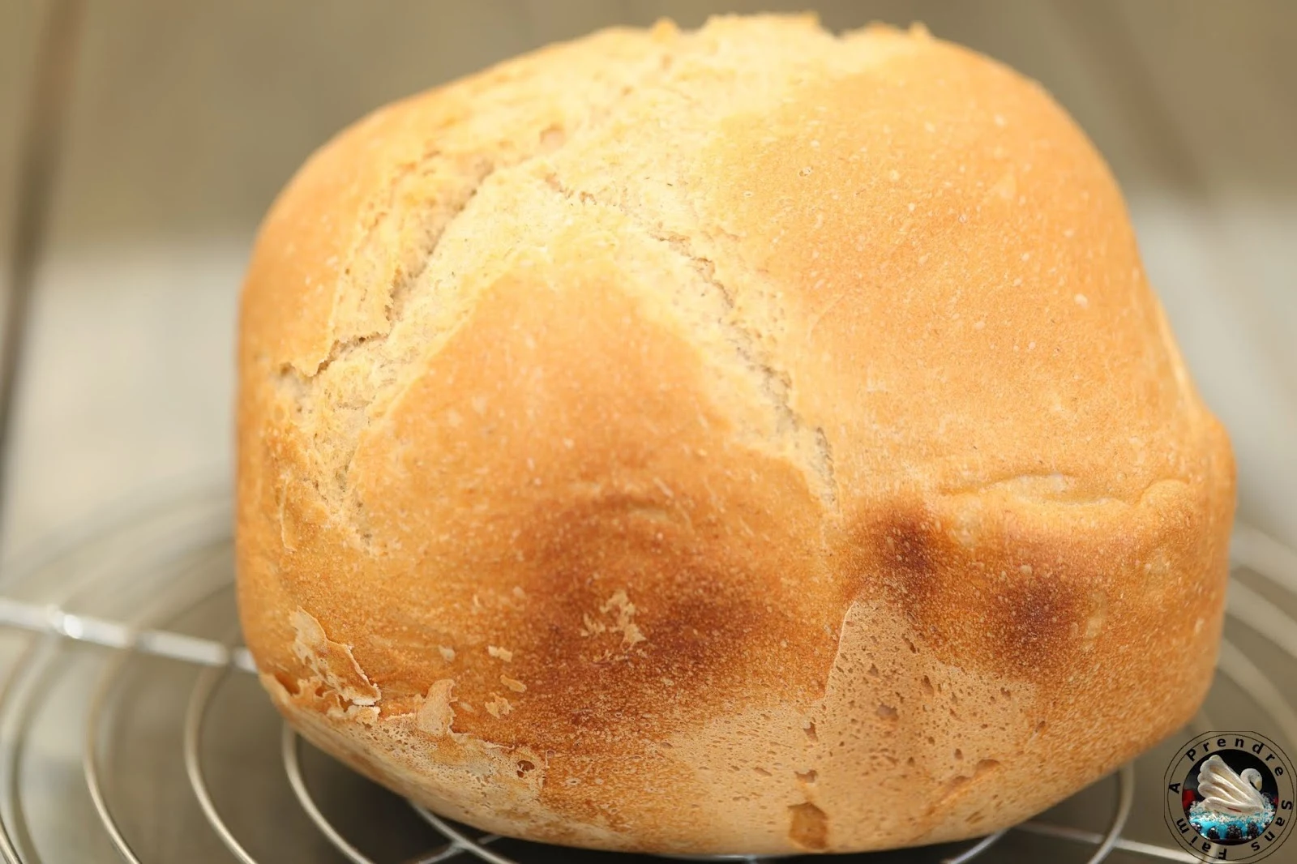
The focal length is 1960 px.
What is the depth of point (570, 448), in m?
0.343
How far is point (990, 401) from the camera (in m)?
0.353
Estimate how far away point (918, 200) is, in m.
0.362
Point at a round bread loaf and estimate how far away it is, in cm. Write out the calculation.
Position in the image: (720, 445)
Edge pixels: (246, 399), (1226, 500)
Size in pixels = √((1226 − 246)² + (500 − 399)²) = 985 px
True size ≈ 18.0 cm
Distance = focal length × true size ÷ size in pixels = 1960 × 18.0 ÷ 985 = 35.8 cm
